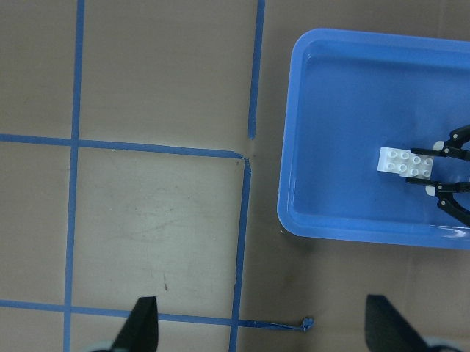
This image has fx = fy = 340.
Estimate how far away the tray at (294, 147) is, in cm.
43.3
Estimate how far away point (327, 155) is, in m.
0.470
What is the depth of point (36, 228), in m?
0.483
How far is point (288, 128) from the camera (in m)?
0.436
